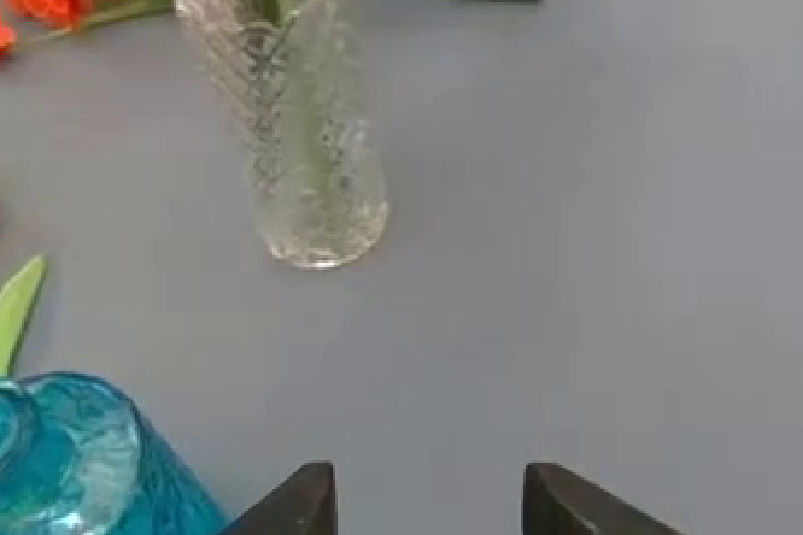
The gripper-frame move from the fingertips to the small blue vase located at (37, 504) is 3.4 inches to the left, 1.5 inches down and 2.6 inches forward.
